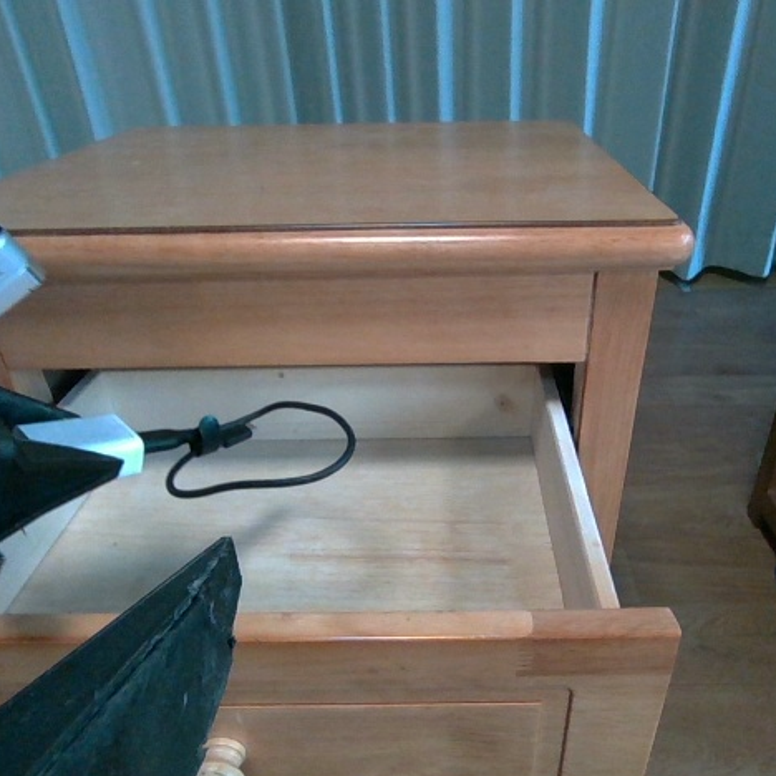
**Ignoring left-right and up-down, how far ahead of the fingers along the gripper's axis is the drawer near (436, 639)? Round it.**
9 centimetres

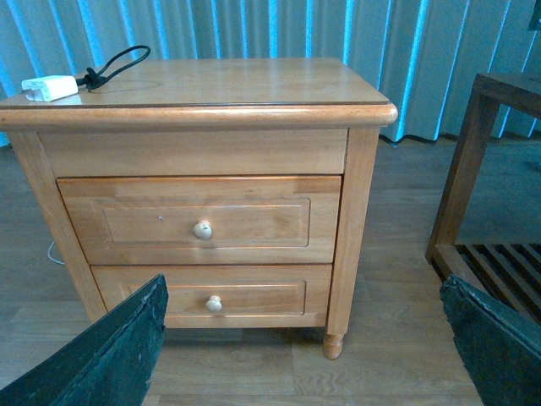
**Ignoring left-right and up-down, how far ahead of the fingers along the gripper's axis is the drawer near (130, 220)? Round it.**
32 centimetres

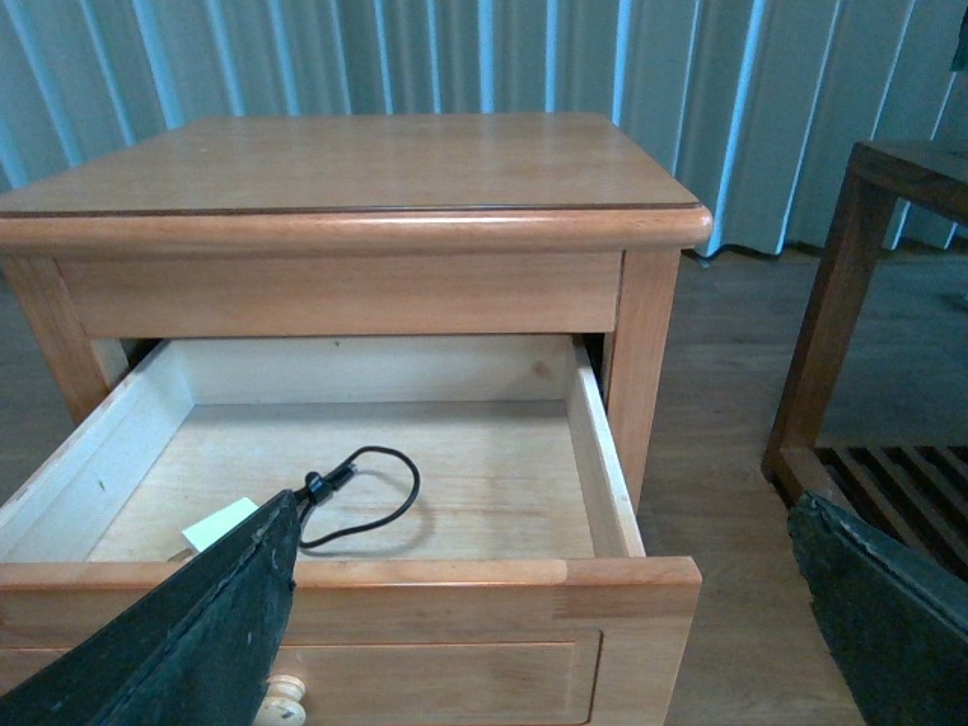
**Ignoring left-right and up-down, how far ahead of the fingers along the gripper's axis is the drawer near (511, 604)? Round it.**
9 centimetres

